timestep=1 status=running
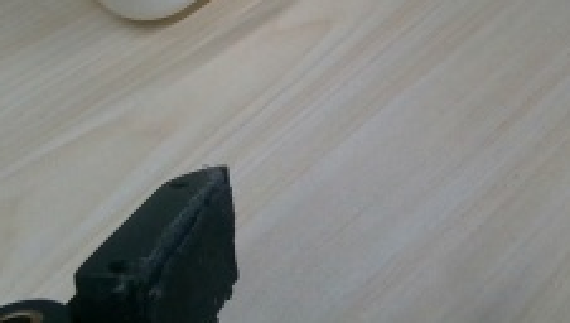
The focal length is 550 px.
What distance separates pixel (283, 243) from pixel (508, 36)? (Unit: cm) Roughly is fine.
The 3D distance between pixel (283, 243) and pixel (508, 36) comes to 12 cm.
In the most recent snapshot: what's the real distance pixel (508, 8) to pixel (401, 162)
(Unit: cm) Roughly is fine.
A string stretched from pixel (508, 8) to pixel (401, 162) would measure 9 cm.
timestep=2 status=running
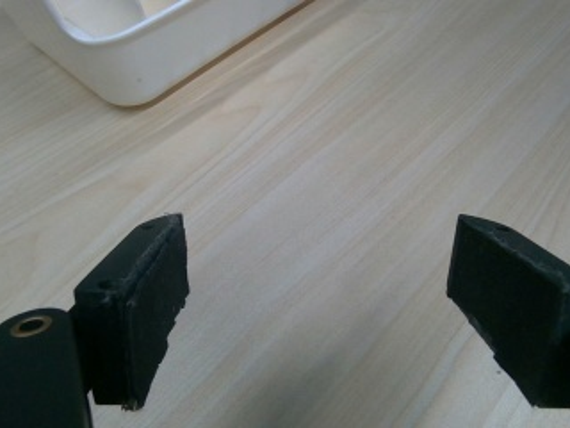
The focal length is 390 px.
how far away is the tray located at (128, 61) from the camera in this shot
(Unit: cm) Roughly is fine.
From the look of it, the tray located at (128, 61) is 20 cm from the camera.
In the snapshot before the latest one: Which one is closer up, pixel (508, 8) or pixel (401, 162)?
Looking at pixel (508, 8) and pixel (401, 162), what sits nearer the lens is pixel (401, 162).
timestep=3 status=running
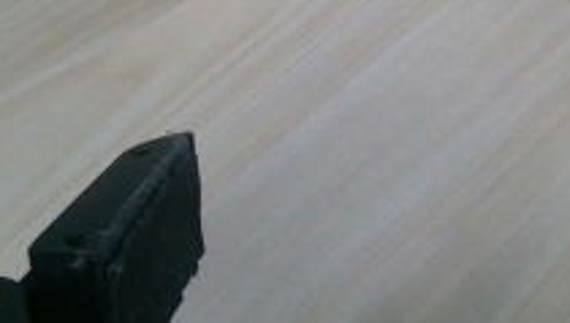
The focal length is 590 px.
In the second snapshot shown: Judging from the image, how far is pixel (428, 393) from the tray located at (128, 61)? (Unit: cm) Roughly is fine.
From pixel (428, 393) to the tray located at (128, 61) it is 20 cm.
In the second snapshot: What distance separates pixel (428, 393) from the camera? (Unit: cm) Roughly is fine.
Pixel (428, 393) is at a depth of 14 cm.
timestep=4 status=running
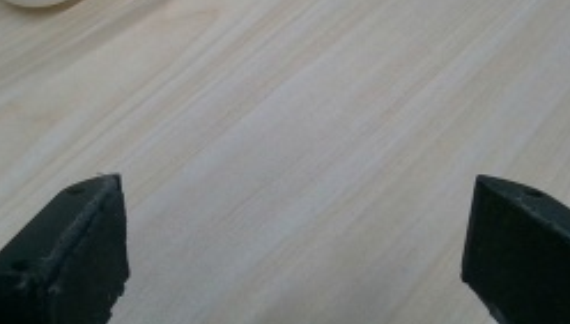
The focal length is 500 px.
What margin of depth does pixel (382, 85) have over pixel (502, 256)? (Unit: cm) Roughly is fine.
The depth of pixel (382, 85) minus the depth of pixel (502, 256) comes out to 11 cm.
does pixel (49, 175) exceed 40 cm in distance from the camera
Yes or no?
No.
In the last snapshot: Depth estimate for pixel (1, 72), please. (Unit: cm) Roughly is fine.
The camera sees pixel (1, 72) at a depth of 19 cm.
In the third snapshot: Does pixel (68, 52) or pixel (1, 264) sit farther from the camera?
Comparing pixel (1, 264) and pixel (68, 52), the more distant object is pixel (68, 52).
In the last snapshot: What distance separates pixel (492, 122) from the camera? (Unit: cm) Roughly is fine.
The depth of pixel (492, 122) is 19 cm.
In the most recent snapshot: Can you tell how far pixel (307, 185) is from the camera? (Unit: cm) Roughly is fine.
Pixel (307, 185) lies at roughly 17 cm from the camera.
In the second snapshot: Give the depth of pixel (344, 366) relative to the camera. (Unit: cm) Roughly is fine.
The camera is separated from pixel (344, 366) by 15 cm.
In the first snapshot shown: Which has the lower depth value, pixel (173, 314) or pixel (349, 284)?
Measured from the camera, the closer of pixel (173, 314) and pixel (349, 284) is pixel (173, 314).
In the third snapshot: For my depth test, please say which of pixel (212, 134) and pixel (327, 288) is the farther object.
Ranking pixel (212, 134) and pixel (327, 288) by depth, the farther comes out as pixel (212, 134).
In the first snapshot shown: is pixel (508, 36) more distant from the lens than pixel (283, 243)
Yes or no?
Yes.
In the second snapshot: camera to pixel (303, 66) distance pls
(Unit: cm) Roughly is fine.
From the look of it, pixel (303, 66) is 25 cm from the camera.
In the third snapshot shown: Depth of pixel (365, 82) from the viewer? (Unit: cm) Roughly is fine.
The estimated depth of pixel (365, 82) from the camera is 19 cm.
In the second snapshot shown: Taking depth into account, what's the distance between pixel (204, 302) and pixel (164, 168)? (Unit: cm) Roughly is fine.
The real-world distance between pixel (204, 302) and pixel (164, 168) is approximately 8 cm.
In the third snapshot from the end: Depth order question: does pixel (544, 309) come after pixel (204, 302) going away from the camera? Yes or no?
No.
